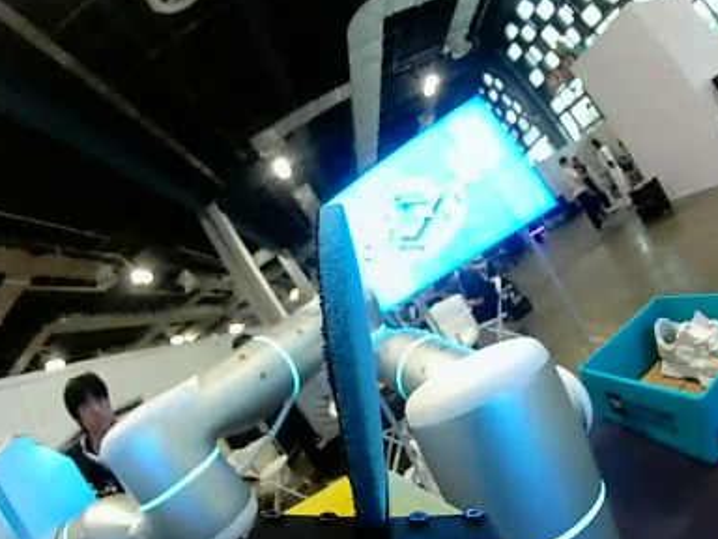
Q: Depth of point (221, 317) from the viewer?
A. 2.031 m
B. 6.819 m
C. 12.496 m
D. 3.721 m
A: B
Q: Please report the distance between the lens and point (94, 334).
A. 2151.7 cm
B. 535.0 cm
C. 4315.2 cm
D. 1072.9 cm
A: B
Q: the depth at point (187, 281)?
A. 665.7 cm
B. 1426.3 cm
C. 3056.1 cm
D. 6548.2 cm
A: A
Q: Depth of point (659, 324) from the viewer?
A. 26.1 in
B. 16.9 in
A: A
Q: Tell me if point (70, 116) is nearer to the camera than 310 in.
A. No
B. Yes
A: B
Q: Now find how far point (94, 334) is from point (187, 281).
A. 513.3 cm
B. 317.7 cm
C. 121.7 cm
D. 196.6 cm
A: D
